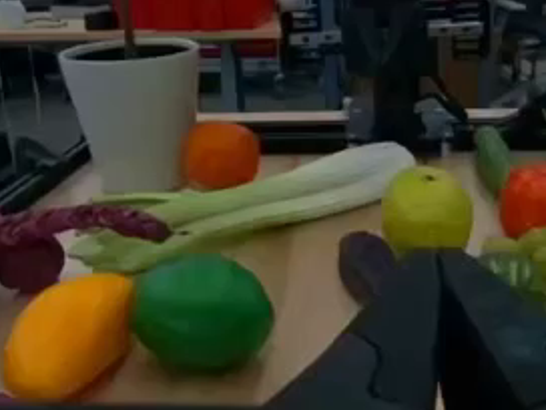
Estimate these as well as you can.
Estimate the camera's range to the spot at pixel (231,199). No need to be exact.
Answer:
Approx. 0.55 metres
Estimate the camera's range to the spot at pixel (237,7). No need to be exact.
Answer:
Approx. 2.34 metres
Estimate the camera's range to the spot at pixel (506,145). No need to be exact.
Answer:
Approx. 0.67 metres
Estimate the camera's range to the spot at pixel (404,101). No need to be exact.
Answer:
Approx. 0.72 metres
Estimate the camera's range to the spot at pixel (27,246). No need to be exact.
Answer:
Approx. 0.50 metres
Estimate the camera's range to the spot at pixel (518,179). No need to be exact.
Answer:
Approx. 0.51 metres
